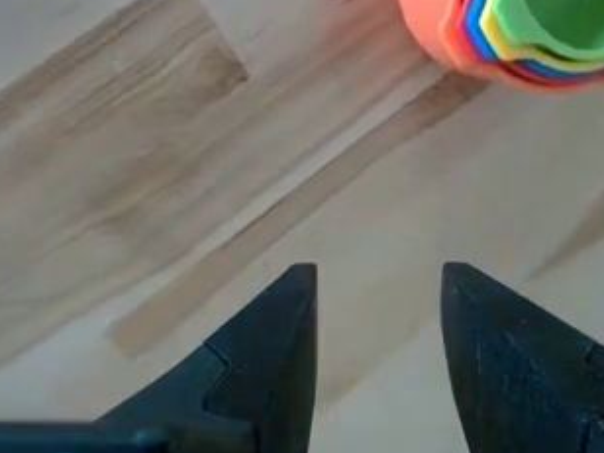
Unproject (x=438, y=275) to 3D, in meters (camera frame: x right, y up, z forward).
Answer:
(0.060, -0.021, 0.277)

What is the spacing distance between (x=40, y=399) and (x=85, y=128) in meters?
0.100

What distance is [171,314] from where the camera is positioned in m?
0.245

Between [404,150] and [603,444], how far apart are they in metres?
0.206

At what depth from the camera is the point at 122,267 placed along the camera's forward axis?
0.235 metres

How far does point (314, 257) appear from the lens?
257mm

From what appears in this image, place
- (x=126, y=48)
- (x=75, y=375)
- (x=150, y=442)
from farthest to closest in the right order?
(x=75, y=375) → (x=126, y=48) → (x=150, y=442)

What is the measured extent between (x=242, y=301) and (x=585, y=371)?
7.57 inches

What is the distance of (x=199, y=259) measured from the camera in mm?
242

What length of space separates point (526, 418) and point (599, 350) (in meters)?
0.012

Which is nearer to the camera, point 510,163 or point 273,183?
point 273,183

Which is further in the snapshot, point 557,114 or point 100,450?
point 557,114

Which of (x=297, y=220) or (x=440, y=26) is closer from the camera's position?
(x=440, y=26)

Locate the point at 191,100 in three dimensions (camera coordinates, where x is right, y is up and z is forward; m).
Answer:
(-0.039, 0.045, 0.226)

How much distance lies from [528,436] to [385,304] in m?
0.200

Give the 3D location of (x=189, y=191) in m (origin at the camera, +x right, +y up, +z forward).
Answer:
(-0.041, 0.013, 0.234)

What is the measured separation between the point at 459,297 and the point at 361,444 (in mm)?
213

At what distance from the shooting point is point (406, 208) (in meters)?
0.264

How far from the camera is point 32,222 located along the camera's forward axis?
0.221 m

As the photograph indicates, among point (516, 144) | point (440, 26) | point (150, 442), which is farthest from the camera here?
point (516, 144)

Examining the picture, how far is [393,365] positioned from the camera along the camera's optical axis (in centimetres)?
28.2

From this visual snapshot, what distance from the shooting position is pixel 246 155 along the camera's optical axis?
23.7cm

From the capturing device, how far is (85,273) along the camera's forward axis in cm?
23.1
